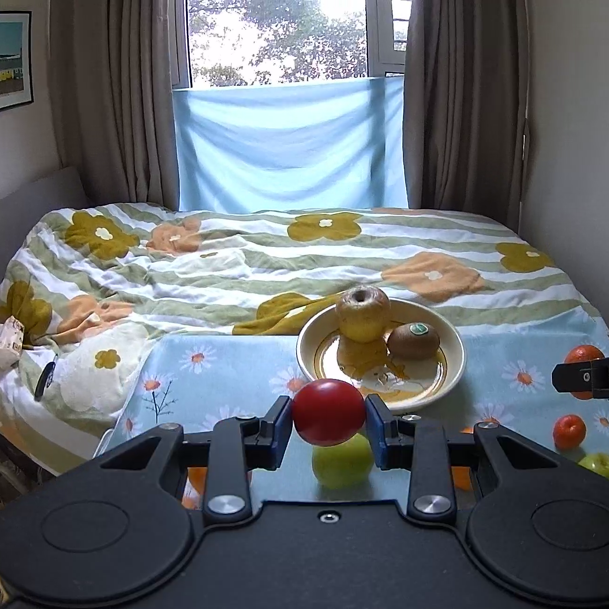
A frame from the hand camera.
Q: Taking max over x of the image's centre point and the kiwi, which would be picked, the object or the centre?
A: The object
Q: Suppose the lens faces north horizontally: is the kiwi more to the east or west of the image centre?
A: East
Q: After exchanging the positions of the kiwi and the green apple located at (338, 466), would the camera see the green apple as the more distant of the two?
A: Yes
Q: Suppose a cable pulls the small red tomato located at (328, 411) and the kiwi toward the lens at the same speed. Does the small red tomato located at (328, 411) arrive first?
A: Yes
